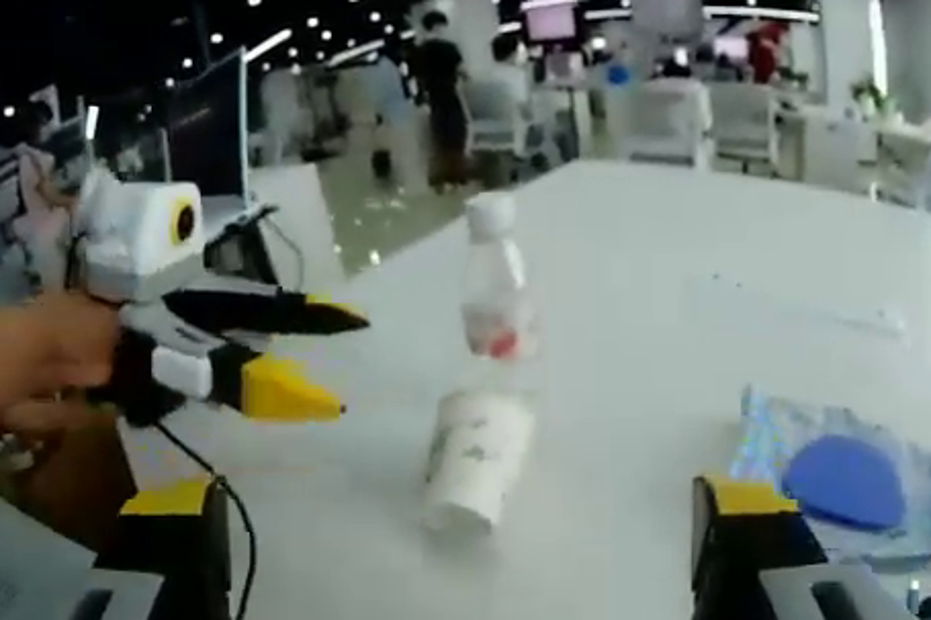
In the real world, how wide is the bottle at (498, 297)? Reply in plain English.
Answer: For the bottle at (498, 297), the width is 4.2cm.
